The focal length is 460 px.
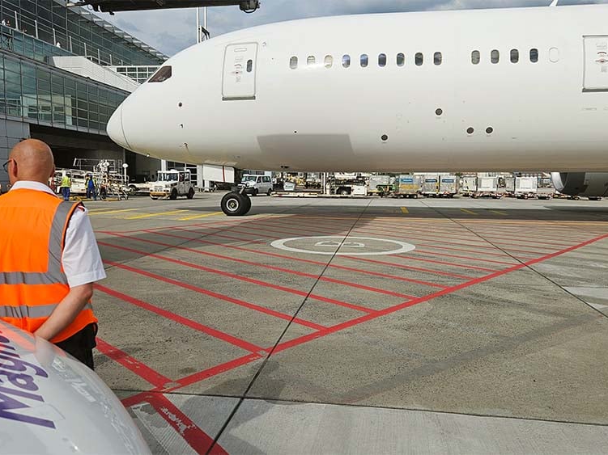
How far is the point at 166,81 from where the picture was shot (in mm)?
12024

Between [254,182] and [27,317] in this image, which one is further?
[254,182]

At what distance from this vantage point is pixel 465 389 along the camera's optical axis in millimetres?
2943

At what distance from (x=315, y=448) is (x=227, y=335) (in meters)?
1.78

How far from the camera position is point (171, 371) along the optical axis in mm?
3263

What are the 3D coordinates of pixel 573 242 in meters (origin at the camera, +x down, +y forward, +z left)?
(0.31, 8.86, -5.37)

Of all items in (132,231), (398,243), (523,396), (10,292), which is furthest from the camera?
(132,231)

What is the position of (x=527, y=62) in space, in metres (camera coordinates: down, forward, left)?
(-3.67, 9.95, -4.97)

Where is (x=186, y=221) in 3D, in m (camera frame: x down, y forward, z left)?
(-0.19, 13.41, 3.40)

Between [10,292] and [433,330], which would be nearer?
[10,292]

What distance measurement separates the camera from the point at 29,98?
1459 inches

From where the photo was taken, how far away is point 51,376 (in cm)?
140

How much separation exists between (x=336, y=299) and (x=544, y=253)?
15.4ft

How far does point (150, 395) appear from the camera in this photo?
2905 mm

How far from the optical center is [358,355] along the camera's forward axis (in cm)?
349

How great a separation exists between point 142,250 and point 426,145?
691cm

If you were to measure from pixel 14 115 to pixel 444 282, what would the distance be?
1552 inches

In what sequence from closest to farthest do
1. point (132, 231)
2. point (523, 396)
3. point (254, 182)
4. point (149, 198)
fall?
point (523, 396) → point (132, 231) → point (149, 198) → point (254, 182)

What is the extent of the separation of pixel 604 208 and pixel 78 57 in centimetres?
4879

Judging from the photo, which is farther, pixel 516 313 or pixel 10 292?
pixel 516 313

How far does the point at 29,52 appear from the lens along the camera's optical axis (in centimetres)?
4360

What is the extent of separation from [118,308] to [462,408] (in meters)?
3.53

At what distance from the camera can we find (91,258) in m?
2.05
